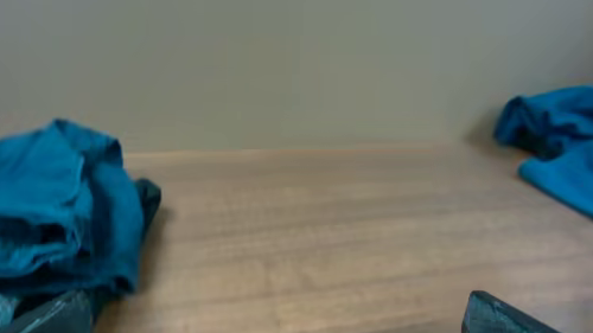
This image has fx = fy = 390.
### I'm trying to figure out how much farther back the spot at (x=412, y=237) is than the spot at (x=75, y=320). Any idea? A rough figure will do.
36cm

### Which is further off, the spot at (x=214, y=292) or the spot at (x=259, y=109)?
the spot at (x=259, y=109)

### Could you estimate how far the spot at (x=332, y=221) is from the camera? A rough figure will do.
46cm

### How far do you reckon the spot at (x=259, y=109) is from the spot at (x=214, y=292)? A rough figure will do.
33cm

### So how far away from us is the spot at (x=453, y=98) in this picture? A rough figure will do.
69cm

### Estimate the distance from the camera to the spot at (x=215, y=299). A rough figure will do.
34cm

